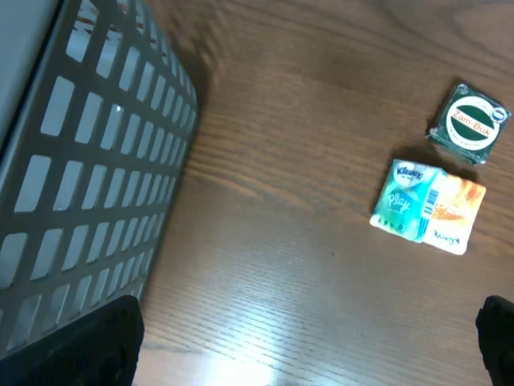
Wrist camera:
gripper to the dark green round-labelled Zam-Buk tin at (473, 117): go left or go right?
From what I can see, right.
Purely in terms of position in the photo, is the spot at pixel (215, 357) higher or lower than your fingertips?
The spot at pixel (215, 357) is lower in the photo.
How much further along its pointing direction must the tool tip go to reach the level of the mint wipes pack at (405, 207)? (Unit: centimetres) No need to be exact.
I'd say 23 cm.
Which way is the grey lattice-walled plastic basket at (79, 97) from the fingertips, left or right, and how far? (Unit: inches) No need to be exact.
Looks like 4 in to the left.
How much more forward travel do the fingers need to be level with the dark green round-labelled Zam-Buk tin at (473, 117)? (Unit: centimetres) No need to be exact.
About 29 cm.
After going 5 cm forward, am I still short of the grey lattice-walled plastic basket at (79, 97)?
Yes.
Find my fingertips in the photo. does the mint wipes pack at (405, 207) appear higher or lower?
In the photo, the mint wipes pack at (405, 207) appears higher than the fingertips.
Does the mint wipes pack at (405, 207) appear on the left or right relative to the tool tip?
That's right.
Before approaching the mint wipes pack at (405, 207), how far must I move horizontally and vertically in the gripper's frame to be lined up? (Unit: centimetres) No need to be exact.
It's 10 cm to the right and 9 cm down.
